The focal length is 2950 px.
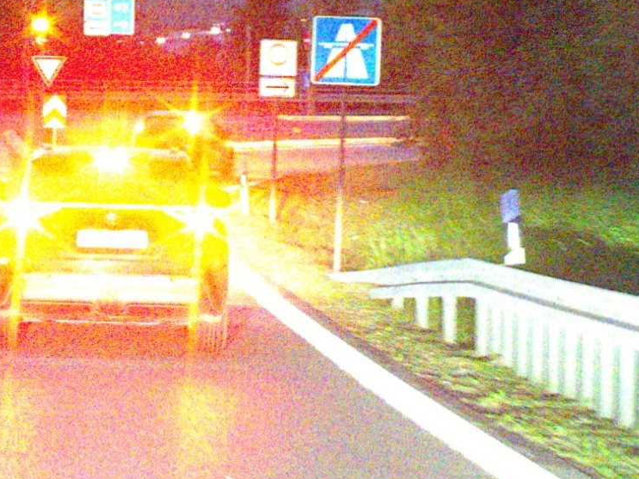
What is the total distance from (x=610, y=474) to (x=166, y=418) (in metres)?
3.53

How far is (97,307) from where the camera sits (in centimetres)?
2133

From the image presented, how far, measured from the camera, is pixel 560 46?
38850 millimetres

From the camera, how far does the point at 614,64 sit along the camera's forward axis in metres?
36.1

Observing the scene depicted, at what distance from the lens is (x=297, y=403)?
1866cm

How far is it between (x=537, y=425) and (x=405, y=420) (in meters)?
0.79

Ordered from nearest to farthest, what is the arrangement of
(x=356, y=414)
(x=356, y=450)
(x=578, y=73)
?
(x=356, y=450)
(x=356, y=414)
(x=578, y=73)

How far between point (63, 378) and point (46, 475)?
6.08 metres

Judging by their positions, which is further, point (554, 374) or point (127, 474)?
point (554, 374)

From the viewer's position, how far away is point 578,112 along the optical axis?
1449 inches

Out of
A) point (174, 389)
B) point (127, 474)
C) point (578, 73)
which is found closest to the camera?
point (127, 474)

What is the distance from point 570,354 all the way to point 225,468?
20.0ft

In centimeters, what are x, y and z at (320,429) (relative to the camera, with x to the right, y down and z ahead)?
(0, 109, 1705)

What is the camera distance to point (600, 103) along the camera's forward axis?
3743cm

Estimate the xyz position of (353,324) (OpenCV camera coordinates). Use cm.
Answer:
(31, 78, 2720)

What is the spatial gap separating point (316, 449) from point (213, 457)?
32.7 inches

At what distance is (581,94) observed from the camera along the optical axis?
122ft

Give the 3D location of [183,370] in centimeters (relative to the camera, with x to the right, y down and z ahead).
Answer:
(-99, 95, 2142)

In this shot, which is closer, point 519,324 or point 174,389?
point 174,389

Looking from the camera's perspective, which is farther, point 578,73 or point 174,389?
point 578,73

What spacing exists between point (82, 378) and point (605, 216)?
1347 cm

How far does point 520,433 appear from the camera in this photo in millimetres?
16886

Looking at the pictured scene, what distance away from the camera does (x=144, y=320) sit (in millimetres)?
21587
